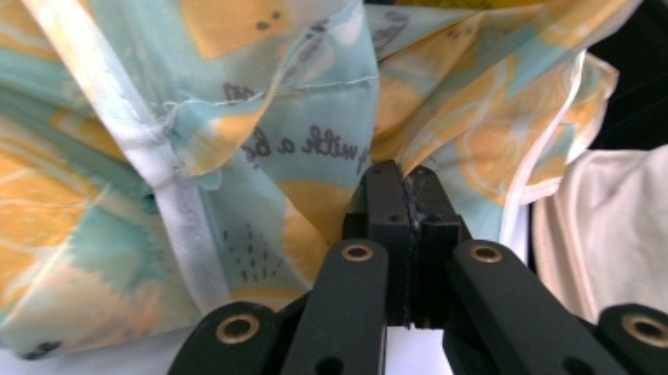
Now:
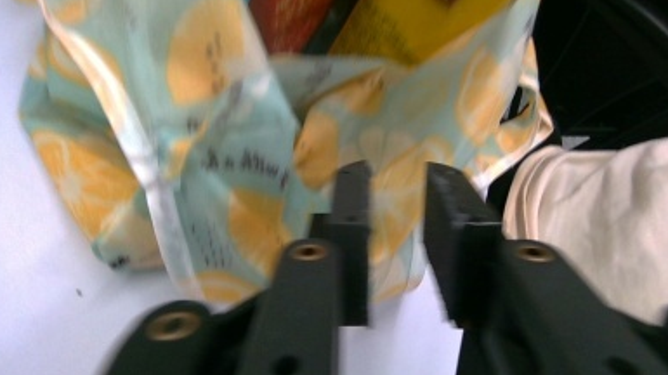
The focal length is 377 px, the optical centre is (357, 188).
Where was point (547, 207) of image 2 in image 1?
[585, 215]
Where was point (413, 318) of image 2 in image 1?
hidden
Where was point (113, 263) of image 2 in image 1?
[30, 353]
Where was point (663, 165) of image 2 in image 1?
out of view
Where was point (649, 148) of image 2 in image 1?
out of view
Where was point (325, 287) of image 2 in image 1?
on the gripper
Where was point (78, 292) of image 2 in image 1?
out of view
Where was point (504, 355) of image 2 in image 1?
on the gripper
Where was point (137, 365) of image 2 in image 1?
on the gripper
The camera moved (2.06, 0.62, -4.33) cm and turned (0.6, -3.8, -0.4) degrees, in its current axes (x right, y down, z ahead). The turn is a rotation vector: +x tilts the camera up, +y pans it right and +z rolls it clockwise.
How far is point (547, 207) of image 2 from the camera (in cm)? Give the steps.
Match in image 1: (585, 215)
Lens distortion: small
Corrected for the turn = (585, 215) rotated by (-0.6, 3.8, 0.4) degrees = (621, 222)
Parallax in x = 621 − 547 = 74 px
Pixels from centre = 621 − 357 = 264 px
Depth = (focal length × move right − pixels from centre × move ahead) ÷ parallax = (377 × 2.06 − 264 × (-4.33)) ÷ 74 = (776.62 − (-1143.12)) ÷ 74 = 1919.74 ÷ 74 = 25.9 cm
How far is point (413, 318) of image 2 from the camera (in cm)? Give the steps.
Match in image 1: hidden, so can't triangulate
Depth ≈ 16.7 cm
